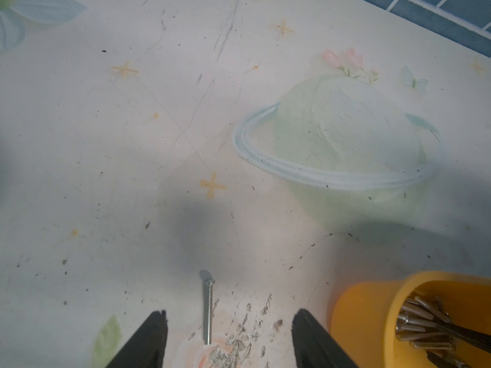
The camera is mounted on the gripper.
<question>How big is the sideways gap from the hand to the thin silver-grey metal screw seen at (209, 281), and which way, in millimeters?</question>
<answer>With respect to the gripper tips, the lateral displacement of the thin silver-grey metal screw seen at (209, 281) is 15mm to the left.</answer>
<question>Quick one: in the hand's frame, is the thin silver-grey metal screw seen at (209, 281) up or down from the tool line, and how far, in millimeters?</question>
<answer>In the gripper's frame, the vertical correction needed to align with the thin silver-grey metal screw seen at (209, 281) is 44mm down.</answer>
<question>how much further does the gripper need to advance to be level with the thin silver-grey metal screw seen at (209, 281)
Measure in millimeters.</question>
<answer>The approach depth from the fingertips to the thin silver-grey metal screw seen at (209, 281) is about 56mm.</answer>
